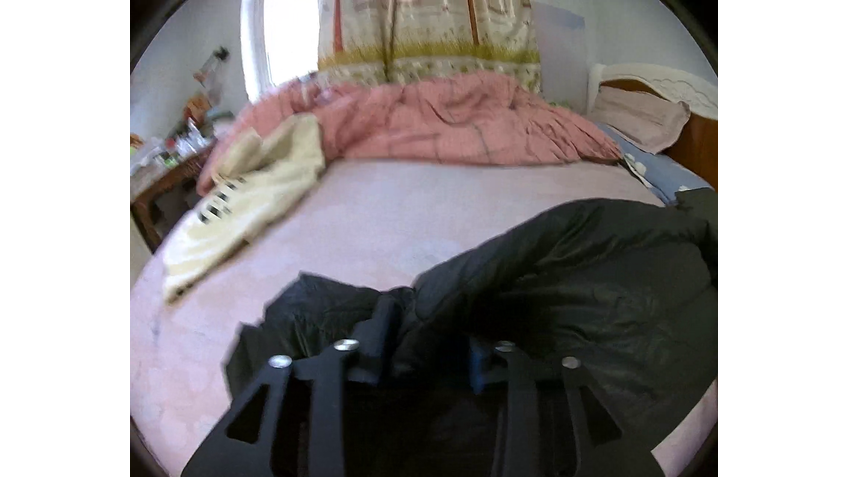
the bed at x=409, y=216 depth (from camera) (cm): 34.3
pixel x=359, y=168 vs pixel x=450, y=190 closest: pixel x=450, y=190
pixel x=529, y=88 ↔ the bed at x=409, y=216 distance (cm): 119.2
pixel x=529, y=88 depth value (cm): 96.3
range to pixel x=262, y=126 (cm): 44.7
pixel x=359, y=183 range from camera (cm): 45.1
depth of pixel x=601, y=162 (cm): 49.2
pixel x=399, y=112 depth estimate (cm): 55.2
